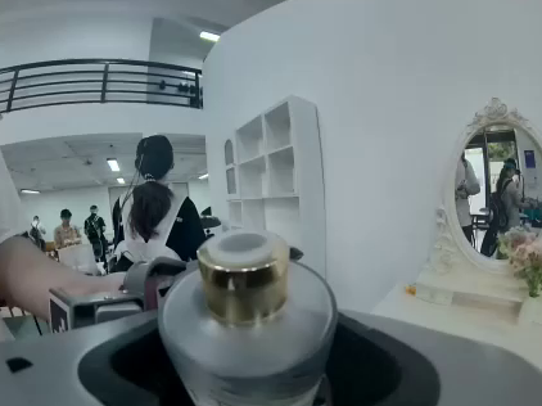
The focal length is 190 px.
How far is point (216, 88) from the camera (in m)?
2.347
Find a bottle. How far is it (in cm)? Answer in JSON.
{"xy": [247, 323], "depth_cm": 5.8}
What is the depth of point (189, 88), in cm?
277.1
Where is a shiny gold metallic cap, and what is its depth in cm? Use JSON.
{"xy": [244, 266], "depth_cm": 5.4}
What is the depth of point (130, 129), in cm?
228.4
